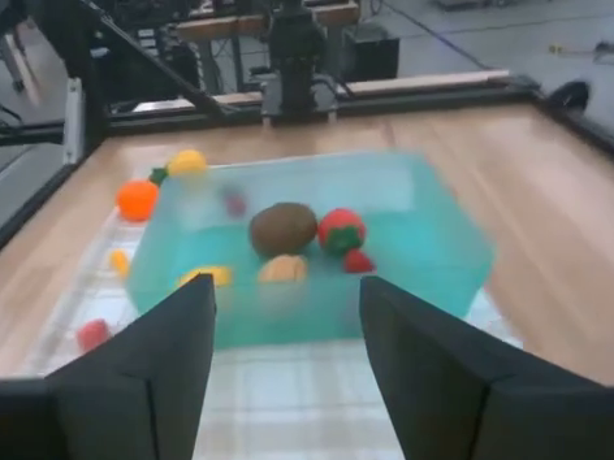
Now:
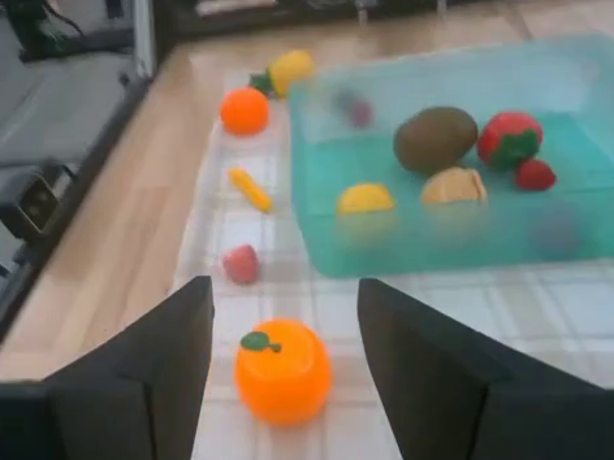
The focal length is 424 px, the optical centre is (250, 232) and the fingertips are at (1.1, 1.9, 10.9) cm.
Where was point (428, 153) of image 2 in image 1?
[271, 241]
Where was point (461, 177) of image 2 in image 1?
[288, 262]
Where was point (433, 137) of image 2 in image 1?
[274, 227]
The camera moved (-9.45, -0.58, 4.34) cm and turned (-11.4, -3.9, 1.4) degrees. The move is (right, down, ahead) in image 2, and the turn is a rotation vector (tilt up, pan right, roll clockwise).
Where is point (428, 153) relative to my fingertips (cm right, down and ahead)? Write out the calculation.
In image 1: (271, 241)
Lens distortion: small
Without the rotation = (271, 241) rotated by (11.4, 3.9, -1.4) degrees = (300, 155)
Disparity in x = 300 - 428 = -128 px
Pixels from centre = 300 - 250 = 50 px
Depth = (focal length * move right - pixels from centre * move ahead) / disparity = (424 * (-9.45) - 50 * 4.34) / (-128) = (-4006.8 - 217) / (-128) = -4223.8 / (-128) = 33.0 cm
Right of the camera: about 14.0 cm
Down from the camera: about -6.1 cm
Offset = (right, down, depth) - fingertips = (14.0, -6.1, 33.0) - (1.1, 1.9, 10.9) = (12.9, -8.0, 22.1) cm
Between the fingers? no
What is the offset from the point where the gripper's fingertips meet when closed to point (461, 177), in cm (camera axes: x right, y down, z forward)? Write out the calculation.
In image 1: (288, 262)
Lens distortion: small
Without the rotation = (288, 262) rotated by (11.4, 3.9, -1.4) degrees = (317, 176)
Disparity in x = 317 - 461 = -144 px
Pixels from centre = 317 - 250 = 67 px
Depth = (focal length * move right - pixels from centre * move ahead) / disparity = (424 * (-9.45) - 67 * 4.34) / (-144) = (-4006.8 - 290.78) / (-144) = -4297.58 / (-144) = 29.8 cm
Right of the camera = (x - centre x) * depth / focal length = (461 - 250) * 29.8 / 424 = 14.8 cm
Down from the camera = (y - centre y) * depth / focal length = (177 - 232) * 29.8 / 424 = -3.9 cm
Offset = (right, down, depth) - fingertips = (14.8, -3.9, 29.8) - (1.1, 1.9, 10.9) = (13.7, -5.8, 18.9) cm
Between the fingers? no
